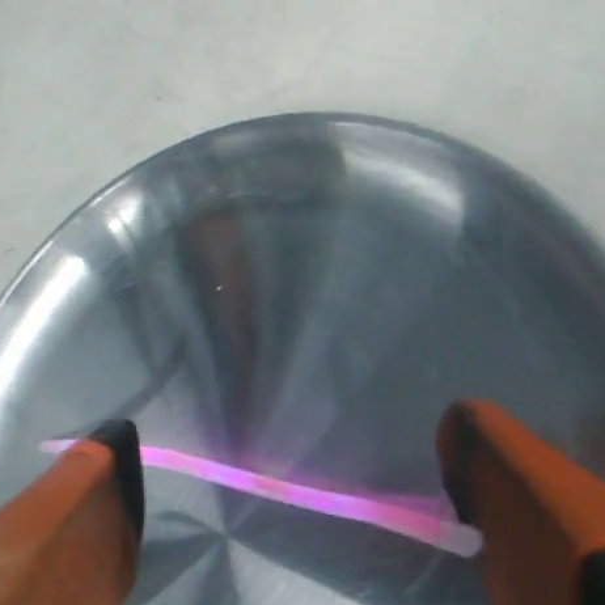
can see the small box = 0
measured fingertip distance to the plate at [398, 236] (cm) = 8
